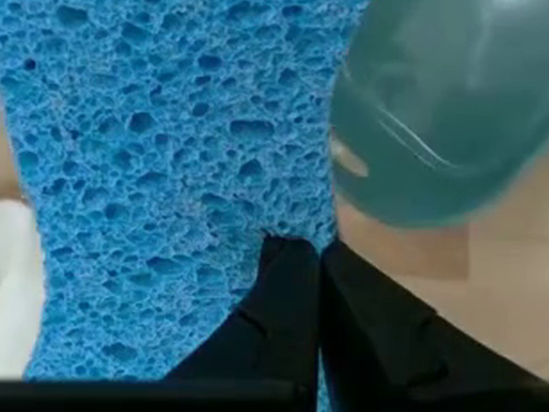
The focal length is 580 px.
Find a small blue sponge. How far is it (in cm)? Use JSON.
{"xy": [170, 109], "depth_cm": 11.4}
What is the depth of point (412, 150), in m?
0.211
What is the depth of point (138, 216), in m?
0.117
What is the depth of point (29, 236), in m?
0.266
